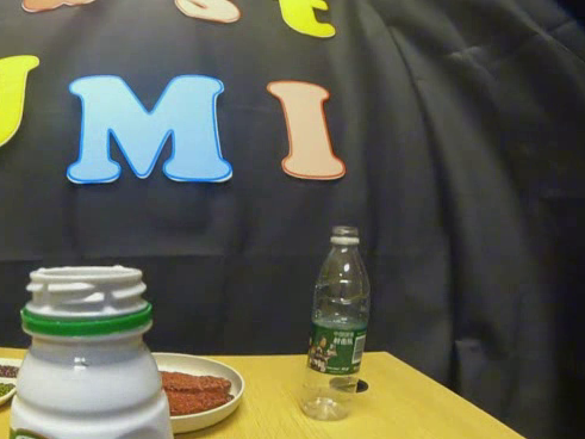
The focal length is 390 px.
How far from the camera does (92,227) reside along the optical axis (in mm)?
741

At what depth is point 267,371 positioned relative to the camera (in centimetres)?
53.6

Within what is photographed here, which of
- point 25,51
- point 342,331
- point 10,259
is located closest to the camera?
point 342,331

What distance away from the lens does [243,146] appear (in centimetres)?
88.7

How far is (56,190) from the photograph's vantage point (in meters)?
0.73

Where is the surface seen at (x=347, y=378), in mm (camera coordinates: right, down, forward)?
(70, 184, 388)

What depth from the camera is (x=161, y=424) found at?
0.09 metres

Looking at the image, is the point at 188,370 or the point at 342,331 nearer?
the point at 342,331

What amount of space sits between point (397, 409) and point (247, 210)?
56.9cm

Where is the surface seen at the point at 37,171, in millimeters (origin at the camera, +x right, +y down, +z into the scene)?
(-536, -150, 726)

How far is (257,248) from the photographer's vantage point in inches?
33.40

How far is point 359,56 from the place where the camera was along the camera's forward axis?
107.1 centimetres

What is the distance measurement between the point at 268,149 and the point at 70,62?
54.1cm

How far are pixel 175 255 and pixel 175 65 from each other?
0.54 metres

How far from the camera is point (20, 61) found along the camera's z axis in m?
0.77

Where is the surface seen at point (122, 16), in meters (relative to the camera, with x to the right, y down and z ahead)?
(-0.366, -0.672, 0.879)

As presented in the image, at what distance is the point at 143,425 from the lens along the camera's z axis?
0.267 ft

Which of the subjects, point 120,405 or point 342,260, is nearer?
point 120,405

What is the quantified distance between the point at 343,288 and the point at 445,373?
0.66 metres

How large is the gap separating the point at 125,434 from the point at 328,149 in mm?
927

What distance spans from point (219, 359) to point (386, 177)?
2.156 ft

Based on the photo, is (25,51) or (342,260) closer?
(342,260)

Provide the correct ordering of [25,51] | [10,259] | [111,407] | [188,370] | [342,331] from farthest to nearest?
[25,51] > [10,259] > [188,370] > [342,331] > [111,407]
